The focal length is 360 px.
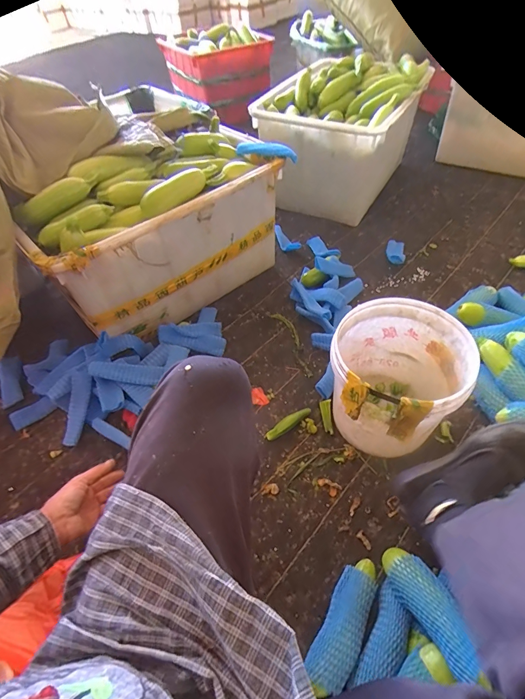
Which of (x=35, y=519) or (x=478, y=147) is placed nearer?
(x=35, y=519)

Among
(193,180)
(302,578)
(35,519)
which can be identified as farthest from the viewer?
(193,180)

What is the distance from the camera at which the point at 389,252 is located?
1164mm

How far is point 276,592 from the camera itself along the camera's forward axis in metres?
0.647

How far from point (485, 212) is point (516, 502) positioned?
130.9 cm

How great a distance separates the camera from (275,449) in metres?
0.811

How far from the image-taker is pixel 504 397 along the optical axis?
77.9 cm

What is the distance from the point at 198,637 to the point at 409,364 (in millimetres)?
709

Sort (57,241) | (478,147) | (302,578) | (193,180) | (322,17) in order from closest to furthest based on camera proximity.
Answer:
1. (302,578)
2. (57,241)
3. (193,180)
4. (478,147)
5. (322,17)

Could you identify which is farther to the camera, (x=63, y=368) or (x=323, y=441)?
(x=63, y=368)

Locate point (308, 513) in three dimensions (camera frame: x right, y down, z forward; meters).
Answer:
(0.094, 0.333, 0.724)

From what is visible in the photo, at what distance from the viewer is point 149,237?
0.808 meters

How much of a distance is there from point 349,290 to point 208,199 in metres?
0.484

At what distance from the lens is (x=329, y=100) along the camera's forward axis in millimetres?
1330

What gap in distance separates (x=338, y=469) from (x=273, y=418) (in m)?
0.190

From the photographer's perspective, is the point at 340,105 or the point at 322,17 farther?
the point at 322,17

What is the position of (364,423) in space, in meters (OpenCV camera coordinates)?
(0.207, 0.150, 0.721)

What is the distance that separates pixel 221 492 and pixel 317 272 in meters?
0.824

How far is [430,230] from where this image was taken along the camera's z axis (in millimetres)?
1309

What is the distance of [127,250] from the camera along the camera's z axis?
0.794 meters

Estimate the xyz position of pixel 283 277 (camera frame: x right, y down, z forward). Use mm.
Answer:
(70, -240, 1194)

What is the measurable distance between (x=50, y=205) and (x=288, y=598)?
3.138 ft

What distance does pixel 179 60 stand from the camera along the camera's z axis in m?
1.768
